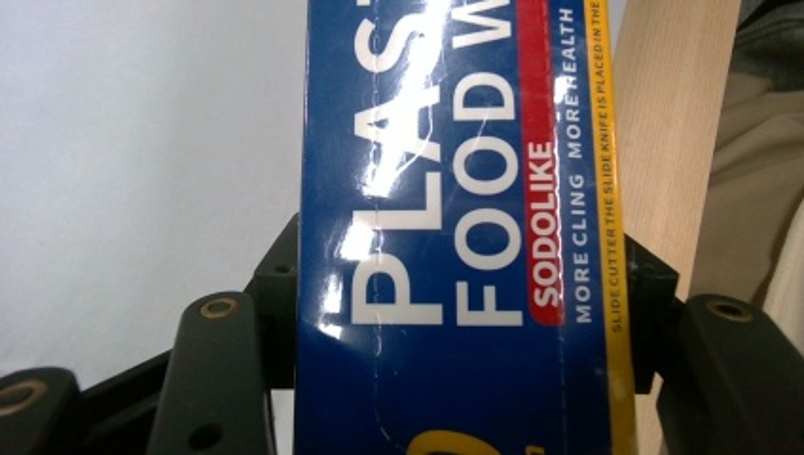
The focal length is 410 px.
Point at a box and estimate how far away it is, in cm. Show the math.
Pixel: (456, 236)
Endpoints: (302, 227), (621, 227)
Size in the image = 621 - 302 = 319 px
Actual size: about 5.8 cm
Depth = focal length * actual size / size in the image = 410 * 5.8 / 319 = 7.5 cm
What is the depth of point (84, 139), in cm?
17.9
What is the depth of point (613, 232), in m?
0.073
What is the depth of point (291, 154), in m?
0.186
